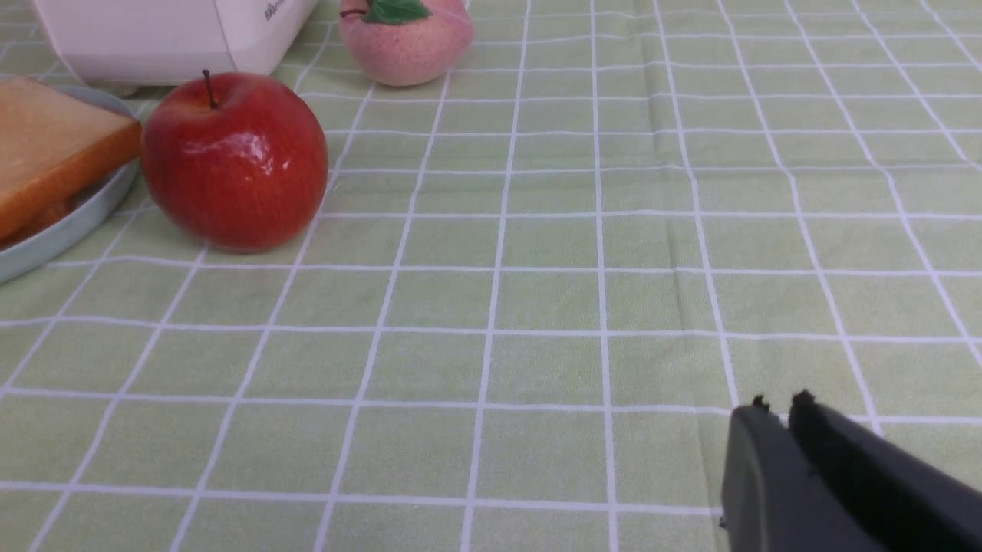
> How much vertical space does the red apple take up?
7.5 centimetres
